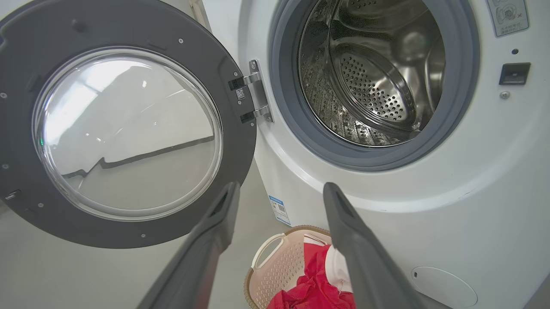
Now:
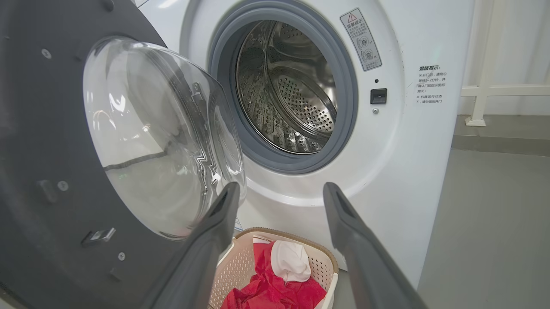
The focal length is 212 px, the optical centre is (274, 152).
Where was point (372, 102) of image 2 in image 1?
[502, 82]
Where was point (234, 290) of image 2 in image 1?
[282, 291]
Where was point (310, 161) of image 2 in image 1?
[388, 156]
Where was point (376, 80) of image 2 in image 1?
[515, 51]
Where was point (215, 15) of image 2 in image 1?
out of view
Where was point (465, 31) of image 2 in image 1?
out of view
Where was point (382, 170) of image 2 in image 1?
[500, 177]
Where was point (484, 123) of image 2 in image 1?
out of view
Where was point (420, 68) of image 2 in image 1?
out of view
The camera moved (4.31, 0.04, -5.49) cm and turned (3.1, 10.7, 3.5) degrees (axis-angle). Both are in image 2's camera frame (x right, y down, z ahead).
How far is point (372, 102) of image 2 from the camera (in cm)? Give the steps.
Same point in image 1: (502, 82)
Lens distortion: too large to triangulate
Depth by eye ≈ 29.0 cm
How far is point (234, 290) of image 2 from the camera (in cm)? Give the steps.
Same point in image 1: (282, 291)
Lens distortion: small
Without the rotation = (282, 291) rotated by (-3.1, -10.7, -3.5) degrees = (251, 310)
Parallax in y = 310 − 290 = 20 px
Pixels from centre = 310 − 152 = 158 px
Depth = (focal length × move down − pixels from centre × move ahead) ÷ parallax = (212 × 0.04 − 158 × (-5.49)) ÷ 20 = (8.48 − (-867.42)) ÷ 20 = 875.9 ÷ 20 = 43.8 cm
